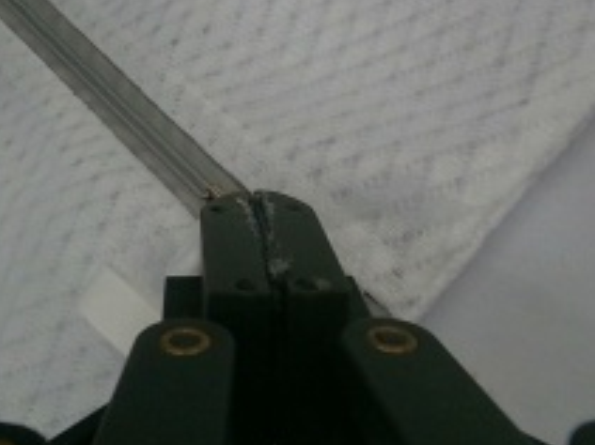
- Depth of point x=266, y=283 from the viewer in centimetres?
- 7.7 cm.
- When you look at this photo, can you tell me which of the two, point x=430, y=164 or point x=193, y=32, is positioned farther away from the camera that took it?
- Point x=193, y=32.
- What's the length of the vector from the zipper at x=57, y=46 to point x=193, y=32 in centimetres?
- 3.7 cm.
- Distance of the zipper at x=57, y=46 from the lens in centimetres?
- 15.1 cm.
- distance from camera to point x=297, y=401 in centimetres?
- 7.6 cm.
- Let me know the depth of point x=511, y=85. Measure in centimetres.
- 12.4 cm.
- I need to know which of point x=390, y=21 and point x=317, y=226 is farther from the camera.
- Point x=390, y=21.
